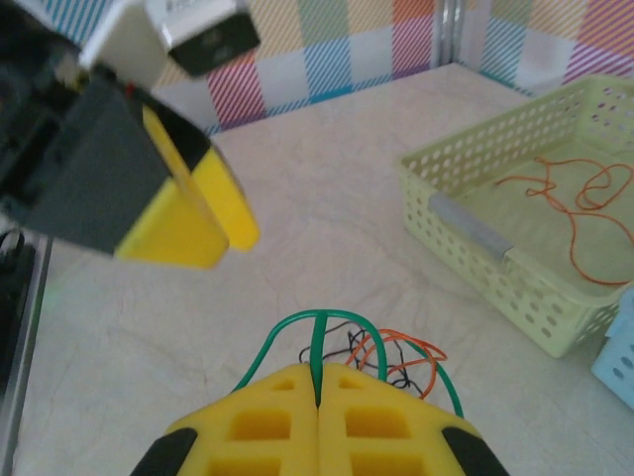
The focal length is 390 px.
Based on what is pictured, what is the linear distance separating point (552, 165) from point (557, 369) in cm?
26.9

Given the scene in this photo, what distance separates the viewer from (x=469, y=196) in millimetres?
436

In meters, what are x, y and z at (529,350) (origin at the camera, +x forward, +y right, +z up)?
(0.302, 0.170, -0.087)

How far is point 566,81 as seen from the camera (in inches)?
22.11

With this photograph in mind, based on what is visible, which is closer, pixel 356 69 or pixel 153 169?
pixel 153 169

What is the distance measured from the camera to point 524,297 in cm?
29.0

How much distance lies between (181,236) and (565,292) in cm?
22.9

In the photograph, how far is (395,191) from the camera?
0.47m

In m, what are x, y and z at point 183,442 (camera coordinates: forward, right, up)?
(0.060, -0.020, -0.032)

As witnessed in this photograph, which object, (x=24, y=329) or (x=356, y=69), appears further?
(x=356, y=69)

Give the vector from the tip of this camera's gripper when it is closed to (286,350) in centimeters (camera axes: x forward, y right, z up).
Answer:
(23.9, -2.3, -6.0)

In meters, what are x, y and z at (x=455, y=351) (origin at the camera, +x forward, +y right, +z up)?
(0.310, 0.114, -0.090)

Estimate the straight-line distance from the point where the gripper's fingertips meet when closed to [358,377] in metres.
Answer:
0.01

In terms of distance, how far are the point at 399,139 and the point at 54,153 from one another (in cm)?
47.9

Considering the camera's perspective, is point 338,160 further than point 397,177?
Yes

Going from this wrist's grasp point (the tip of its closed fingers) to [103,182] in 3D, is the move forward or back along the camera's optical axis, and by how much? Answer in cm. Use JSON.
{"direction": "forward", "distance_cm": 4.0}

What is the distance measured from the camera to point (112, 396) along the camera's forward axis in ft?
1.05

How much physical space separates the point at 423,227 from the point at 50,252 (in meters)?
0.44

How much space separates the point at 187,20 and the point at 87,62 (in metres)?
0.05

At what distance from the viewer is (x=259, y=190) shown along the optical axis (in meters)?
0.50

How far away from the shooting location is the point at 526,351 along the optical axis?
0.30 m

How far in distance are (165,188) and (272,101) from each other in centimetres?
61.7

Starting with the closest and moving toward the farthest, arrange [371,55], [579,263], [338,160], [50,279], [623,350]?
1. [623,350]
2. [579,263]
3. [50,279]
4. [338,160]
5. [371,55]

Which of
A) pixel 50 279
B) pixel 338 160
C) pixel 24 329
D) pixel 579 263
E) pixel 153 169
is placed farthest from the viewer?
pixel 338 160

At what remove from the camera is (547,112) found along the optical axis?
1.424 ft

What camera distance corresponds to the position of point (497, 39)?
0.65m

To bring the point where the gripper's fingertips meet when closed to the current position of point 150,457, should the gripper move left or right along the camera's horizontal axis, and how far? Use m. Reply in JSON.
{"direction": "left", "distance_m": 0.025}
